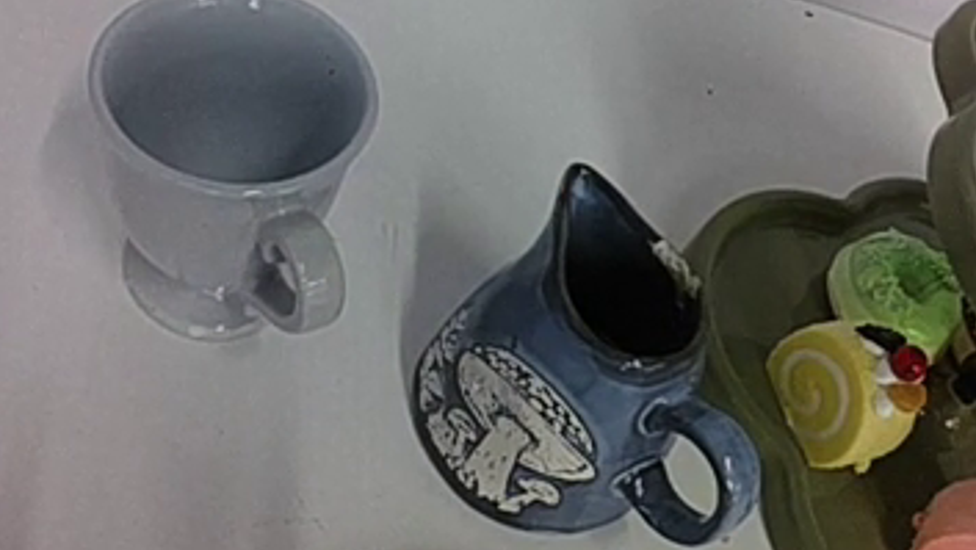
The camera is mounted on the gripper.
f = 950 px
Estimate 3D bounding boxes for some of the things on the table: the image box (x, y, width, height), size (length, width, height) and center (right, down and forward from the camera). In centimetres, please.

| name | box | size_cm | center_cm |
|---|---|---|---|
| blue ceramic pitcher | [412, 166, 348, 378] | [10.5, 7.6, 8.5] | [3.3, 4.0, 30.5] |

